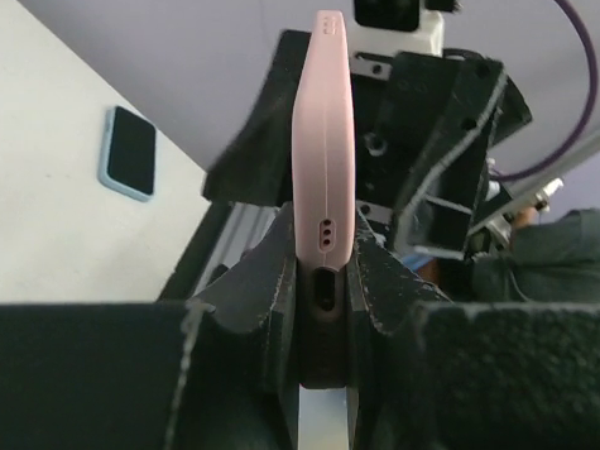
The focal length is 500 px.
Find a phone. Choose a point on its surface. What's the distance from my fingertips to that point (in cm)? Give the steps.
Where the fingertips would meet: pixel (324, 215), depth ~ 14.9 cm
Phone: pixel (126, 170), depth ~ 64.4 cm
Ahead = object depth - fingertip depth = 64.4 - 14.9 = 49.5 cm
Right of the fingertips ~ -26.3 cm
Down from the fingertips ~ -0.2 cm
Straight-line distance = sqrt(ahead**2 + right**2 + down**2) = sqrt(49.5**2 + (-26.3)**2 + (-0.2)**2) = 56.1 cm
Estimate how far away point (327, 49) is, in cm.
12.5
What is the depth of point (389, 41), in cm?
29.5
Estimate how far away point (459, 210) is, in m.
0.25
